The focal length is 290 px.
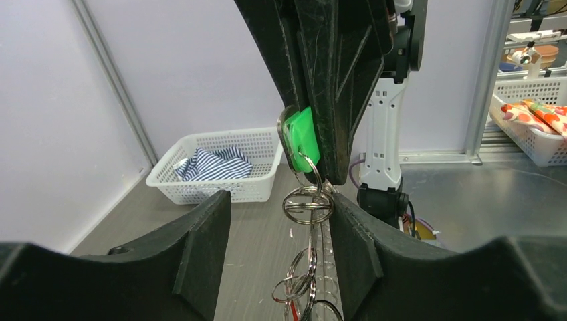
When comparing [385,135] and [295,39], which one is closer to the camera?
[295,39]

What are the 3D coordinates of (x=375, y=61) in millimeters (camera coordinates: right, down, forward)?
(50, -55, 155)

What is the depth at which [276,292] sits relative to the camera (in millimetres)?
539

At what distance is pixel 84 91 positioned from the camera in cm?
79.3

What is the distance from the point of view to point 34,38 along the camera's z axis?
0.673 meters

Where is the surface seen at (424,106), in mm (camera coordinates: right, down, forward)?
(370, -146, 752)

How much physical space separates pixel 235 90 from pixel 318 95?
75.8cm

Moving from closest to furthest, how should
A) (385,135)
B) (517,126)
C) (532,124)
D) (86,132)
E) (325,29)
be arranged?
(325,29) → (385,135) → (532,124) → (517,126) → (86,132)

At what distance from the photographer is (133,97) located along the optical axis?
36.19 inches

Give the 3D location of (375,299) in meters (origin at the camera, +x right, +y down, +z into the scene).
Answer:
(0.024, 0.035, 0.074)

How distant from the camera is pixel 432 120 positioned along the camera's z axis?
0.767 m

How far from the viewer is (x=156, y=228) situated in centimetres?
73.9

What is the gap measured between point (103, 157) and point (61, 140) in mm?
134

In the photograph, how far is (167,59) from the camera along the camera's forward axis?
32.46 inches

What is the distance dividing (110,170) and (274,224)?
0.554m

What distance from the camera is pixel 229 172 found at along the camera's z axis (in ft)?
2.712

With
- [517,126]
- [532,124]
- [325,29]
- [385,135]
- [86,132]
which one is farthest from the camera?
[86,132]

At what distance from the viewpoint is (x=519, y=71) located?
1.068 metres

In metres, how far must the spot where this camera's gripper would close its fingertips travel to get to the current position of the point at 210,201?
0.038

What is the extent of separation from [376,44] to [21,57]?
83.0 cm

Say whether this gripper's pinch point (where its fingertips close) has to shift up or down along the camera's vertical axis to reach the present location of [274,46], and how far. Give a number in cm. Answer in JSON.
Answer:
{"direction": "up", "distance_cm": 6.7}

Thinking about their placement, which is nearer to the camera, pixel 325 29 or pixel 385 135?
pixel 325 29

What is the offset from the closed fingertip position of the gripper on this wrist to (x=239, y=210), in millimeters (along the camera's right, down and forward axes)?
(-112, 106, 599)

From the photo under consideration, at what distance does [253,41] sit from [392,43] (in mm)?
663

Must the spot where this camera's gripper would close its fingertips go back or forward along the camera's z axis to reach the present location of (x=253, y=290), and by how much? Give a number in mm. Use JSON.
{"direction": "forward", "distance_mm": 400}

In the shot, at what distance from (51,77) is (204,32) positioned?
1.296ft

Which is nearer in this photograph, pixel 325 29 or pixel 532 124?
pixel 325 29
